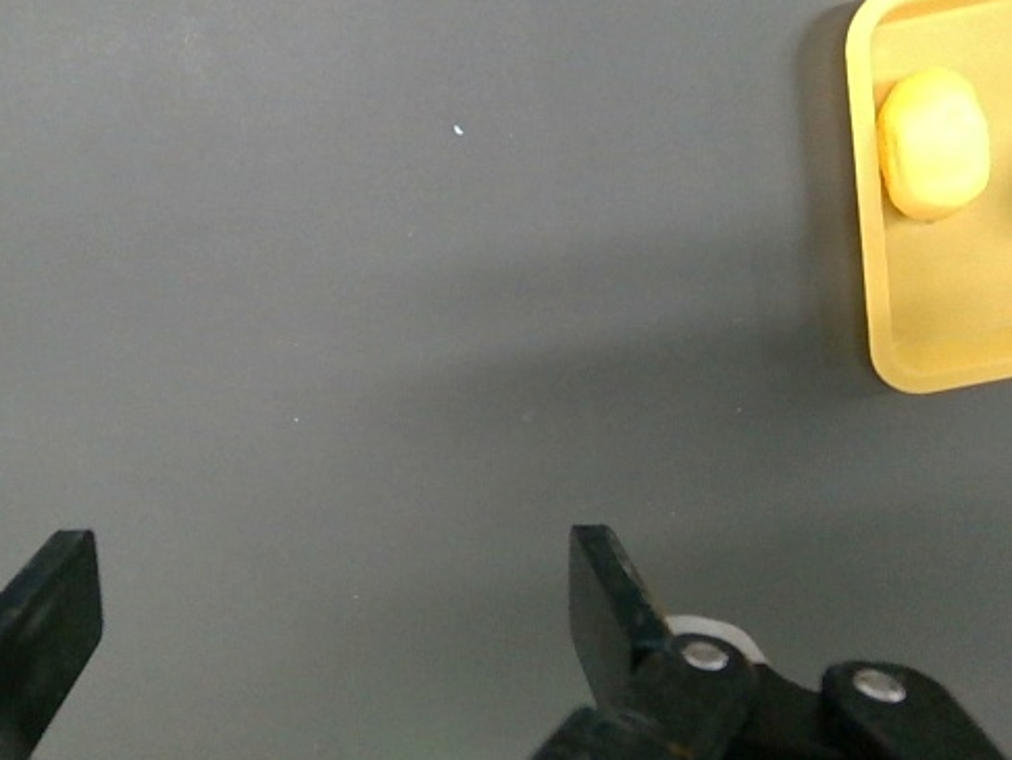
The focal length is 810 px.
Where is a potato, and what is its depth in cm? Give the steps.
Pixel: (933, 142)
Edge pixels: (934, 69), (934, 219)
Span in pixels = 219 - 69 = 150 px
True span ≈ 9.0 cm
Distance = focal length × true span / span in pixels = 810 × 9.0 / 150 = 48.6 cm
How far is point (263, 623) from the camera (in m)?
0.595
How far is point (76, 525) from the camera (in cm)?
57.9
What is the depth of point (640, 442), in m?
0.564
